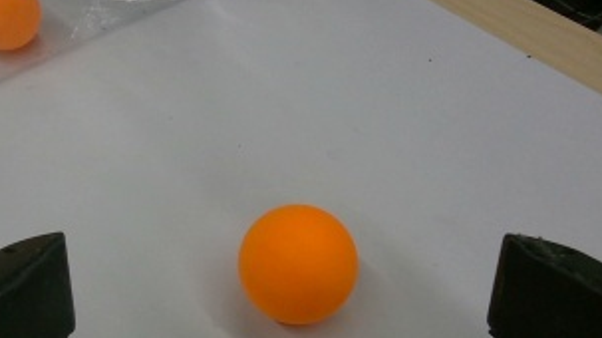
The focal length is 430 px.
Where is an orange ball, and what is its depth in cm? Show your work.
Location: (299, 255)
Edges: (239, 264), (358, 264)
Span in the image = 358 − 239 = 119 px
True span ≈ 3.8 cm
Depth = focal length × true span / span in the image = 430 × 3.8 / 119 = 13.7 cm
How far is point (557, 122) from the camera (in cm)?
21.8
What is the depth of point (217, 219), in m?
0.179
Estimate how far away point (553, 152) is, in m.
0.207
